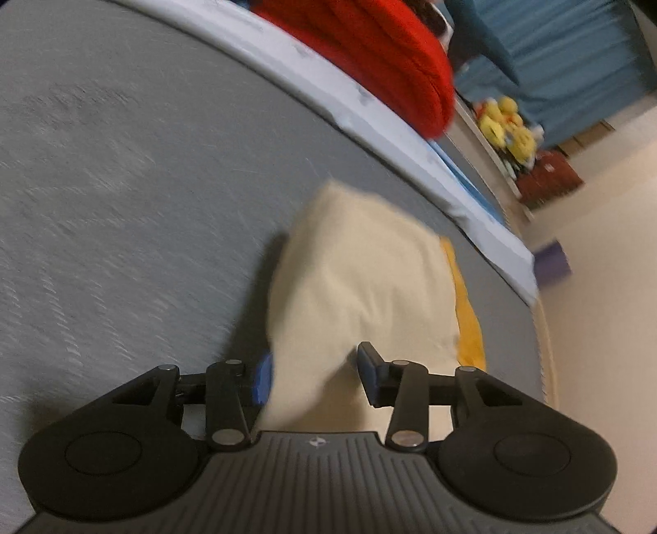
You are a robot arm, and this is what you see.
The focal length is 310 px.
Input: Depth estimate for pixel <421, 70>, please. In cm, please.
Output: 56.8 centimetres or so.
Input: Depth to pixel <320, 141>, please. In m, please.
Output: 0.467 metres or so.
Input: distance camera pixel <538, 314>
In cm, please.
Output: I'd estimate 99.0 centimetres.
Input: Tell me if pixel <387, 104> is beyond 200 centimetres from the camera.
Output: No
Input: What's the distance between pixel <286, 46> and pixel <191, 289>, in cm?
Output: 54.1 centimetres or so.
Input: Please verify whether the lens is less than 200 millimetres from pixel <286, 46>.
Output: No
